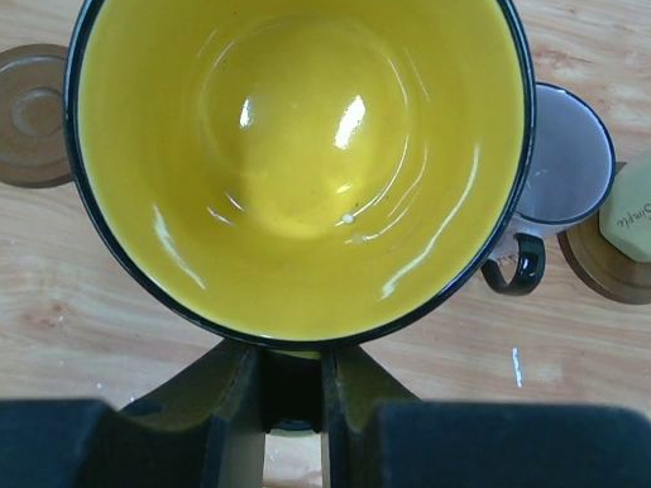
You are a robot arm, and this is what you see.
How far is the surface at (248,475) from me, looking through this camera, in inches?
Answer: 3.3
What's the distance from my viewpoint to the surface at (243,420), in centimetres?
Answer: 7.8
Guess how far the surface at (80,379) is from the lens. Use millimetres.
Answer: 303
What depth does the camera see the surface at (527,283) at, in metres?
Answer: 0.271
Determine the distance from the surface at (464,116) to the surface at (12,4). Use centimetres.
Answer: 41.0
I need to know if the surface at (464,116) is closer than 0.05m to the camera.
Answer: No.
